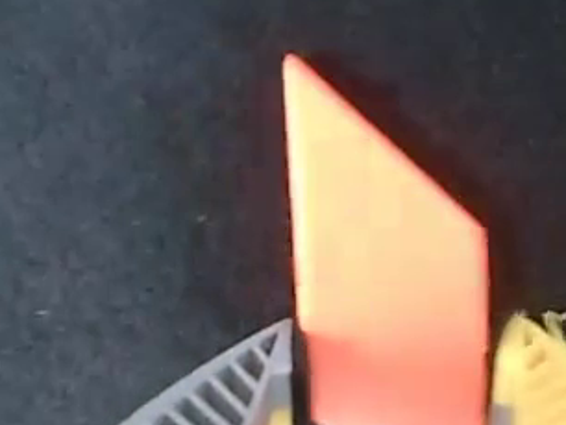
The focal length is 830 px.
What depth would a depth sensor at the camera report for the orange parallelogram at pixel (389, 285), in inches?
Close to 4.6 inches.

Given the spot at pixel (2, 381) and the spot at pixel (470, 363), return the one closer to the camera.
The spot at pixel (470, 363) sits closer.

Does the spot at pixel (546, 152) fall at a range of less than 3 inches from the camera? True or false?
False

